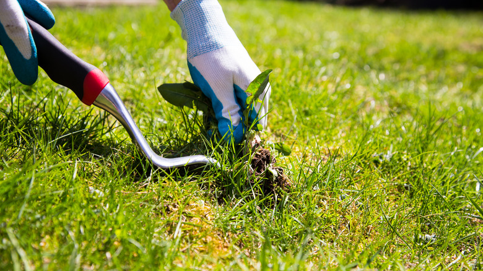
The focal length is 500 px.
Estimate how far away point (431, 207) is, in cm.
65.1
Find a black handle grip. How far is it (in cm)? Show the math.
Pixel: (67, 65)
Endpoints: (27, 21), (98, 94)
Size in the image = √((98 − 27)² + (94 − 21)²) = 102 px
Physical size ≈ 11.9 cm
Depth = focal length × physical size / size in the image = 500 × 11.9 / 102 = 58.3 cm
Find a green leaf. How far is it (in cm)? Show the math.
Pixel: (255, 94)
Endpoints: (244, 124), (266, 70)
Size in the image = √((266 − 244)² + (124 − 70)²) = 58 px
Physical size ≈ 7.3 cm
Depth = focal length × physical size / size in the image = 500 × 7.3 / 58 = 62.9 cm
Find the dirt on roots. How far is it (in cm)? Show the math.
Pixel: (268, 172)
Endpoints: (255, 152), (280, 192)
Size in the image = √((280 − 255)² + (192 − 152)²) = 47 px
Physical size ≈ 5.8 cm
Depth = focal length × physical size / size in the image = 500 × 5.8 / 47 = 61.7 cm
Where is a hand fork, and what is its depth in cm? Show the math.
Pixel: (96, 92)
Endpoints: (27, 20), (218, 164)
Size in the image = √((218 − 27)² + (164 − 20)²) = 239 px
Physical size ≈ 28.1 cm
Depth = focal length × physical size / size in the image = 500 × 28.1 / 239 = 58.8 cm
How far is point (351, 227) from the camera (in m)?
0.607
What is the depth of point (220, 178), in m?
0.622
